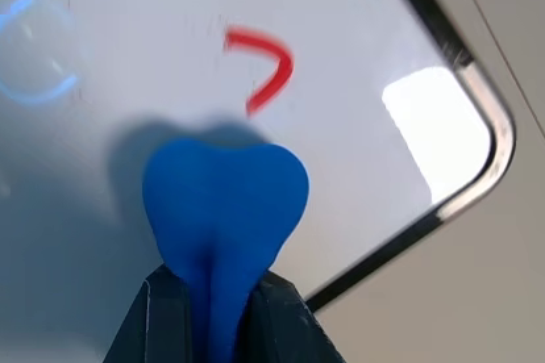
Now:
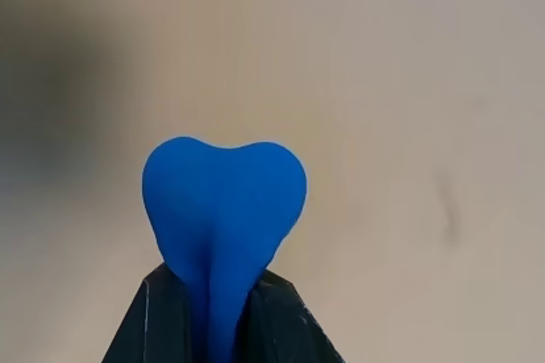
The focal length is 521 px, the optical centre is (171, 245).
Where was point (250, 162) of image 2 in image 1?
moved
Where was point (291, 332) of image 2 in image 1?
on the gripper
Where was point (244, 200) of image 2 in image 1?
moved
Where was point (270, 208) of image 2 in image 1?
moved
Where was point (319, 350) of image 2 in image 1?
on the gripper
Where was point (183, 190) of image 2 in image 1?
moved
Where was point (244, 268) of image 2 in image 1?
moved
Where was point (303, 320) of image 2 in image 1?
on the gripper
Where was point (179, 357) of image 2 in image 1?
on the gripper
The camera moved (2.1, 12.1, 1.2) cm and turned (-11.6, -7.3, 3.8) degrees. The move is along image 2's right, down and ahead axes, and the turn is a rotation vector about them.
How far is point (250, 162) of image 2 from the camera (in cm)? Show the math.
In image 1: it moved, so can't triangulate
Depth ~ 10.6 cm
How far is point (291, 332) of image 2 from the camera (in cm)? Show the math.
In image 1: it moves with the camera, so can't triangulate
Depth ~ 9.5 cm
